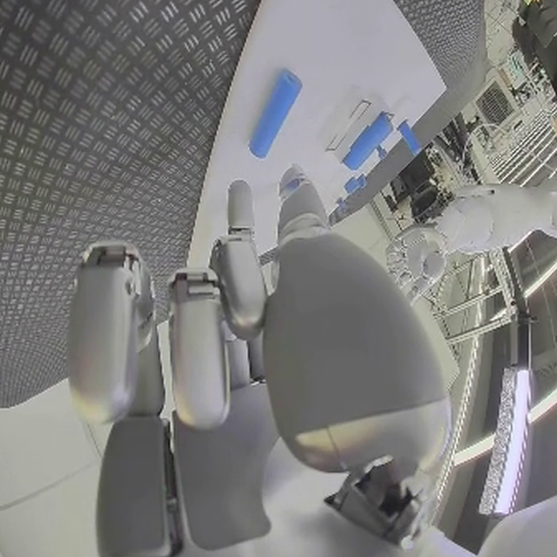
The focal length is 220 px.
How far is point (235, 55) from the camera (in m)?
0.097
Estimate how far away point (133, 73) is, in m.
0.071
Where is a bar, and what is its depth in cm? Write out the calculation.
Location: (275, 113)
Edges: (253, 154), (293, 72)
Apparent size = sqrt((293 - 253)^2 + (154 - 72)^2) = 91 px
Physical size: about 5.0 cm
Distance from the camera = focal length * physical size / apparent size = 220 * 5.0 / 91 = 12.1 cm
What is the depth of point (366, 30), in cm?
12.1
